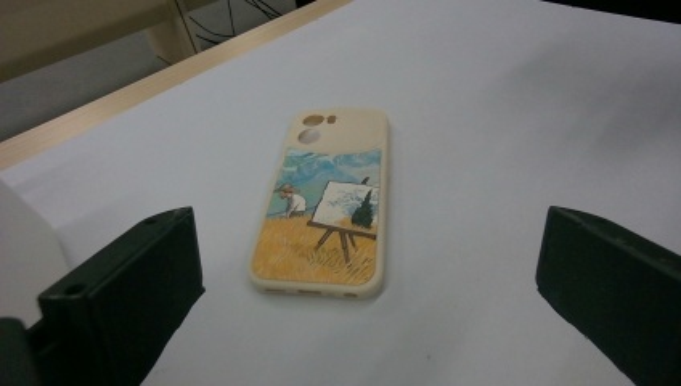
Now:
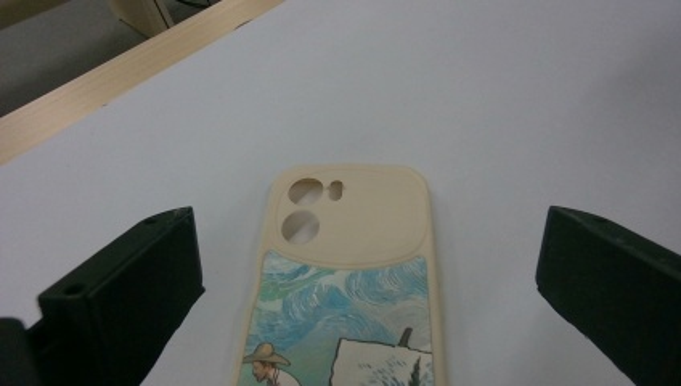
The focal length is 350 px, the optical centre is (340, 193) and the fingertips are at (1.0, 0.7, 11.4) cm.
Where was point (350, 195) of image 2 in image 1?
[340, 121]
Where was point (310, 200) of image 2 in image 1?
[316, 125]
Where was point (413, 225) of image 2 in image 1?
[376, 135]
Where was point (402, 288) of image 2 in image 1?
[365, 161]
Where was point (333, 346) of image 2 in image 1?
[324, 184]
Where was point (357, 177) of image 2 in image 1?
[345, 113]
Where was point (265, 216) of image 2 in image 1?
[288, 132]
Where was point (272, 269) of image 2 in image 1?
[291, 154]
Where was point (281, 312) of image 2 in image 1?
[296, 171]
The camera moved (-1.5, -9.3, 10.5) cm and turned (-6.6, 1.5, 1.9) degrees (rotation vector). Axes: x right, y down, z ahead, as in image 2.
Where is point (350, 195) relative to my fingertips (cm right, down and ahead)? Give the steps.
Match in image 1: (340, 121)
Lens distortion: small
Without the rotation = (340, 121) rotated by (6.6, -1.5, -1.9) degrees = (328, 78)
Parallax in y = 78 - 195 = -117 px
Pixels from centre = 78 - 193 = -115 px
Depth = (focal length * move down - pixels from centre * move ahead) / parallax = (350 * (-9.3) - (-115) * 10.5) / (-117) = (-3255 - (-1207.5)) / (-117) = -2047.5 / (-117) = 17.5 cm
Right of the camera = (x - centre x) * depth / focal length = (350 - 340) * 17.5 / 350 = 0.5 cm
Down from the camera = (y - centre y) * depth / focal length = (195 - 193) * 17.5 / 350 = 0.1 cm
Offset = (right, down, depth) - fingertips = (0.5, 0.1, 17.5) - (1.0, 0.7, 11.4) = (-0.5, -0.6, 6.1) cm
Would the fingertips close on that exact spot? no
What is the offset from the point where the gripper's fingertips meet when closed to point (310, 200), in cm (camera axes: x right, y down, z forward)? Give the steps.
Match in image 1: (316, 125)
Lens distortion: small
Without the rotation = (316, 125) rotated by (6.6, -1.5, -1.9) degrees = (303, 83)
Parallax in y = 83 - 200 = -117 px
Pixels from centre = 83 - 193 = -110 px
Depth = (focal length * move down - pixels from centre * move ahead) / parallax = (350 * (-9.3) - (-110) * 10.5) / (-117) = (-3255 - (-1155)) / (-117) = -2100 / (-117) = 17.9 cm
Right of the camera = (x - centre x) * depth / focal length = (310 - 340) * 17.9 / 350 = -1.5 cm
Down from the camera = (y - centre y) * depth / focal length = (200 - 193) * 17.9 / 350 = 0.4 cm
Offset = (right, down, depth) - fingertips = (-1.5, 0.4, 17.9) - (1.0, 0.7, 11.4) = (-2.5, -0.3, 6.5) cm
Would the fingertips close on that exact spot? no
